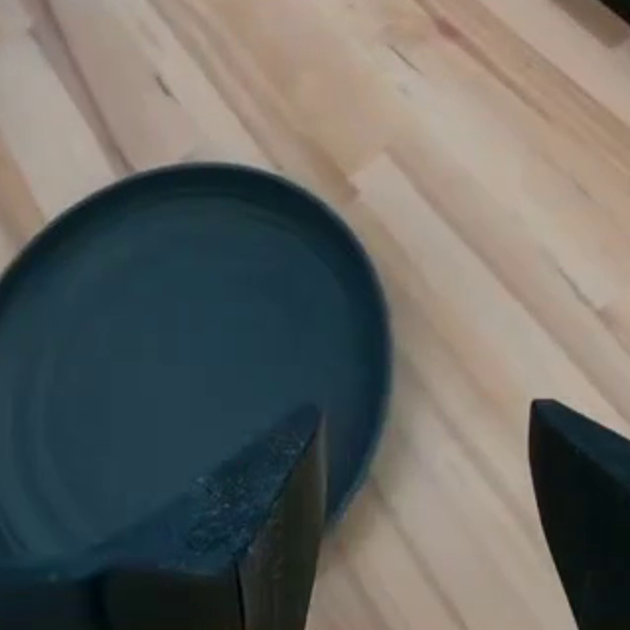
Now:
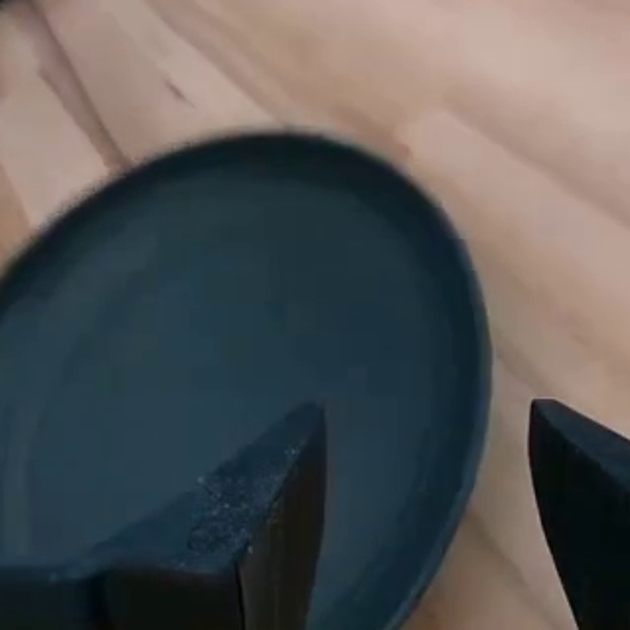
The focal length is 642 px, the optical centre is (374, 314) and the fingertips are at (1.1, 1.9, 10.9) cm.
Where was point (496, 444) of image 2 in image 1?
[393, 425]
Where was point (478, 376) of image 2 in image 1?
[384, 380]
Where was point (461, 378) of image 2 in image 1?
[372, 383]
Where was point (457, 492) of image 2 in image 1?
[363, 456]
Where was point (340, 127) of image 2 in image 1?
[303, 157]
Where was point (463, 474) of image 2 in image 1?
[369, 444]
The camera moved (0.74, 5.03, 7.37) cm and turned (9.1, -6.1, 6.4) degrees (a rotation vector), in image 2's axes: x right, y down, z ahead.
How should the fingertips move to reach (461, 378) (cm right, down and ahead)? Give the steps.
Same point in image 1: (372, 383)
Lens distortion: small
Without the rotation = (372, 383) rotated by (-9.1, 6.1, -6.4) degrees = (455, 485)
Disparity in y = 485 - 378 = 107 px
Pixels from centre = 485 - 314 = 171 px
Depth = (focal length * move down - pixels from centre * move ahead) / disparity = (642 * 5.03 - 171 * 7.37) / 107 = (3229.26 - 1260.27) / 107 = 1968.99 / 107 = 18.4 cm
Right of the camera = (x - centre x) * depth / focal length = (461 - 374) * 18.4 / 642 = 2.5 cm
Down from the camera = (y - centre y) * depth / focal length = (378 - 314) * 18.4 / 642 = 1.8 cm
From the fingertips = (right, down, depth) - fingertips = (2.5, 1.8, 18.4) - (1.1, 1.9, 10.9) = (1.4, -0.1, 7.5) cm
Between the fingers? no
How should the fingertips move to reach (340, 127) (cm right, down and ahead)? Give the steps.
Same point in image 1: (303, 157)
Lens distortion: small
Without the rotation = (303, 157) rotated by (-9.1, 6.1, -6.4) degrees = (362, 267)
Disparity in y = 267 - 127 = 140 px
Pixels from centre = 267 - 314 = -47 px
Depth = (focal length * move down - pixels from centre * move ahead) / disparity = (642 * 5.03 - (-47) * 7.37) / 140 = (3229.26 - (-346.39)) / 140 = 3575.65 / 140 = 25.5 cm
Right of the camera = (x - centre x) * depth / focal length = (340 - 374) * 25.5 / 642 = -1.4 cm
Down from the camera = (y - centre y) * depth / focal length = (127 - 314) * 25.5 / 642 = -7.4 cm
From the fingertips = (right, down, depth) - fingertips = (-1.4, -7.4, 25.5) - (1.1, 1.9, 10.9) = (-2.5, -9.3, 14.6) cm
Between the fingers? no
